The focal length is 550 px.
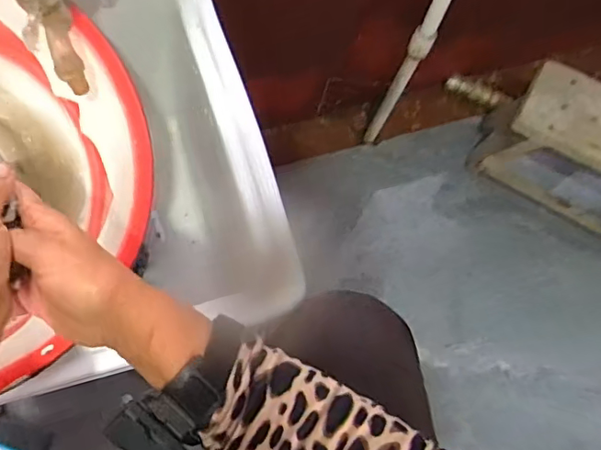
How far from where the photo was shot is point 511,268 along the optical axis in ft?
3.35

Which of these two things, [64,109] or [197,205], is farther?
[197,205]

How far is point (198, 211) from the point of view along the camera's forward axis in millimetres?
723

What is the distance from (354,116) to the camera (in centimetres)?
109.3

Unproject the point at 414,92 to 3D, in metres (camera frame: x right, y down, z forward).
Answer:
(0.206, -0.250, 1.110)

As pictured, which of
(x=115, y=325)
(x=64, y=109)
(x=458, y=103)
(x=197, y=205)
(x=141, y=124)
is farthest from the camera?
(x=458, y=103)

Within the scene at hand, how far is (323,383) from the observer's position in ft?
1.16

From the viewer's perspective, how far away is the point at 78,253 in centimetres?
32.4

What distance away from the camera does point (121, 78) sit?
476 millimetres

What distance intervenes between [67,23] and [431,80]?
2.658ft

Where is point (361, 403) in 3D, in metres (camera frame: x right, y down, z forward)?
(0.035, 0.112, 0.350)

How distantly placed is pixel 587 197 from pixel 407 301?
1.461 ft

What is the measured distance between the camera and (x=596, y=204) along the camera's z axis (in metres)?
1.15

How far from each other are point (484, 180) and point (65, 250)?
0.88 metres

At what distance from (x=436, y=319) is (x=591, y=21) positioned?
2.809 ft

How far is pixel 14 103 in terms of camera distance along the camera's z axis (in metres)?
0.53

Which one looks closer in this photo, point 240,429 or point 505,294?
point 240,429

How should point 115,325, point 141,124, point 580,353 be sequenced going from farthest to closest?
1. point 580,353
2. point 141,124
3. point 115,325

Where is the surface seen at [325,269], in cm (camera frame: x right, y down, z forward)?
(3.6, 7.9, 97.1)

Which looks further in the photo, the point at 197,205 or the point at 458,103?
the point at 458,103

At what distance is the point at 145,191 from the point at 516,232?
0.77 meters

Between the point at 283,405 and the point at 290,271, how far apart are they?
0.538ft

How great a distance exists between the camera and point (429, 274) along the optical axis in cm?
99.1
